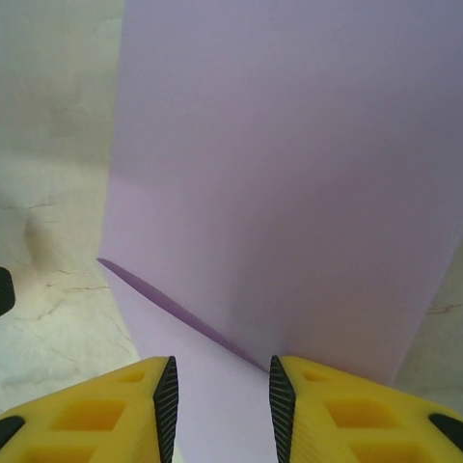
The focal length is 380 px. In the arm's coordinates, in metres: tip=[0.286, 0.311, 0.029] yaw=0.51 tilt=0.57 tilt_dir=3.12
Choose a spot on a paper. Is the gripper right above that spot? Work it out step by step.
Paper: at (309, 147)
Spot straight below the gripper: (252, 346)
Offset right in the picture: about 0.016 m
Offset up in the picture: about 0.054 m
Picture right, in the arm's axes = (cos(yaw), sin(yaw)) = (cos(0.51), sin(0.51)) = (0.873, 0.488)
Picture up, in the arm's axes = (-sin(yaw), cos(yaw)) = (-0.488, 0.873)
Move = offset right * picture right + offset up * picture up = 0.016 * (0.873, 0.488) + 0.054 * (-0.488, 0.873) = (-0.012, 0.055) m
Target = tip + move = (0.286, 0.311) + (-0.012, 0.055) = (0.274, 0.366) m
Length of the move = sqrt((-0.012)^2 + 0.055^2) = 0.056 m
Lined up (within 0.02 m)? 0.056 >= 0.02, so no
